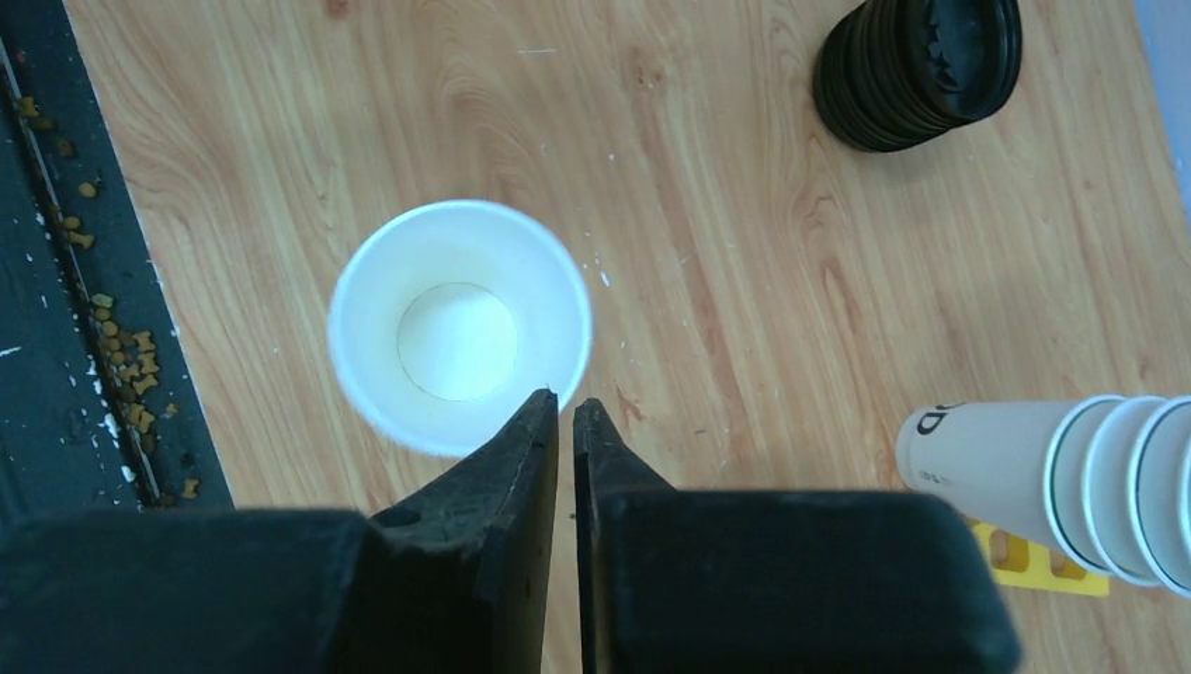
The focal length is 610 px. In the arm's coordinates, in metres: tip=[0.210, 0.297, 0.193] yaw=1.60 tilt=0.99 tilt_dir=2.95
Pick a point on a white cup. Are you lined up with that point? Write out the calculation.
White cup: at (1106, 492)
Going straight down, the gripper lands at: (477, 392)
Gap right in the picture: about 0.260 m
Gap up in the picture: about -0.046 m
Picture right, in the arm's axes = (cos(yaw), sin(yaw)) = (cos(1.60), sin(1.60)) = (-0.029, 1.000)
Picture up, in the arm's axes = (-sin(yaw), cos(yaw)) = (-1.000, -0.029)
Move = gap right * picture right + gap up * picture up = 0.260 * (-0.029, 1.000) + (-0.046) * (-1.000, -0.029) = (0.038, 0.261) m
Goal = tip + move = (0.210, 0.297) + (0.038, 0.261) = (0.248, 0.558) m
Length of the move = sqrt(0.038^2 + 0.261^2) = 0.264 m
Lined up (within 0.02 m)? 0.264 >= 0.02, so no
